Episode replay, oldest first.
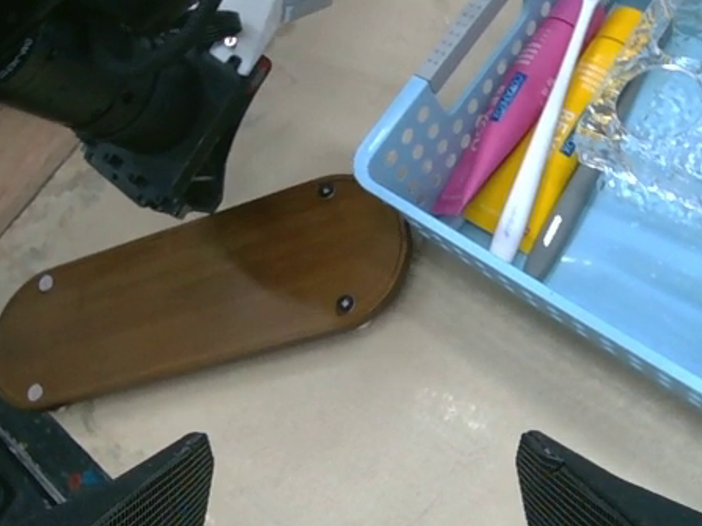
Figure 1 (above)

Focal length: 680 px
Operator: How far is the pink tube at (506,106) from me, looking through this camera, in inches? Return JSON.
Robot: {"result_in": 14.8}
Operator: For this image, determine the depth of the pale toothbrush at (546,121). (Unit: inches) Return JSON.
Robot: {"result_in": 14.7}
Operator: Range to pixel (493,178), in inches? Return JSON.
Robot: {"result_in": 15.4}
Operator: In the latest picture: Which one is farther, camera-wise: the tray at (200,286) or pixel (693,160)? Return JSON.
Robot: {"result": "tray at (200,286)"}
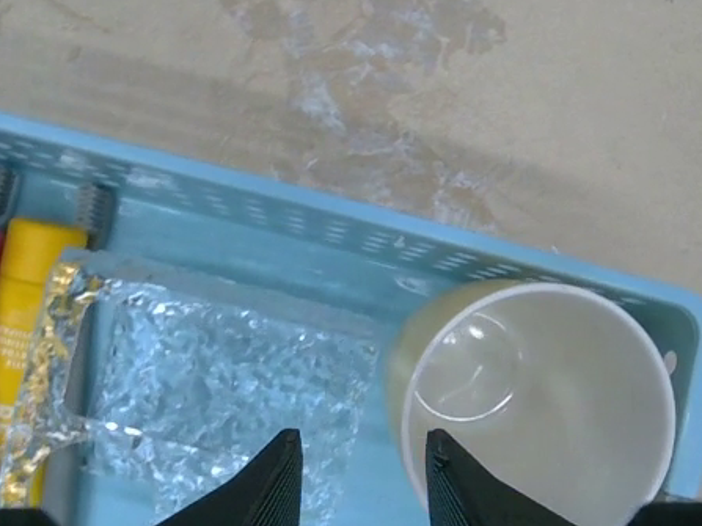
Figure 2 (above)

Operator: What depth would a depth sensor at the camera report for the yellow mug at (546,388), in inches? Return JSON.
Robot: {"result_in": 10.3}
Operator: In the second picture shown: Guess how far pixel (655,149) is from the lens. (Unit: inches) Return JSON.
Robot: {"result_in": 11.9}
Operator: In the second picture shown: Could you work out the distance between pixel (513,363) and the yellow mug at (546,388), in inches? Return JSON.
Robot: {"result_in": 1.0}
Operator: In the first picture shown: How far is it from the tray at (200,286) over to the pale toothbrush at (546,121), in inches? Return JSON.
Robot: {"result_in": 9.1}
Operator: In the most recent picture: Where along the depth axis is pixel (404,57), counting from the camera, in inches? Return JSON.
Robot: {"result_in": 11.8}
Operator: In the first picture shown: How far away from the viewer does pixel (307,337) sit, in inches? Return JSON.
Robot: {"result_in": 15.4}
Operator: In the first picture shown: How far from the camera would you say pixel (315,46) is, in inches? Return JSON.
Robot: {"result_in": 20.0}
